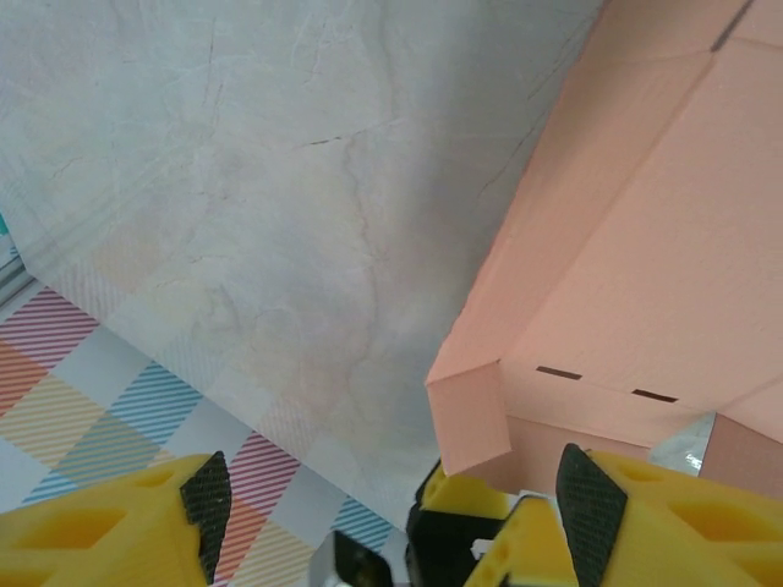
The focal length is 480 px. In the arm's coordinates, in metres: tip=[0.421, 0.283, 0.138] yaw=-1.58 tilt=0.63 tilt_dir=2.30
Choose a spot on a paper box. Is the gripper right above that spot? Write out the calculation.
Paper box: pixel (620, 317)
Spot straight below the gripper: (561, 153)
Offset right in the picture ≈ 0.042 m
Offset up in the picture ≈ -0.056 m
Picture right, in the arm's axes = (cos(yaw), sin(yaw)) = (cos(-1.58), sin(-1.58)) = (-0.009, -1.000)
Picture up, in the arm's axes = (-sin(yaw), cos(yaw)) = (1.000, -0.009)
Move = offset right * picture right + offset up * picture up = 0.042 * (-0.009, -1.000) + (-0.056) * (1.000, -0.009) = (-0.056, -0.041) m
Goal = tip + move = (0.421, 0.283) + (-0.056, -0.041) = (0.365, 0.242) m
Distance to move = sqrt((-0.056)^2 + (-0.041)^2) = 0.069 m
Lined up (within 0.02 m)? 0.069 >= 0.02, so no
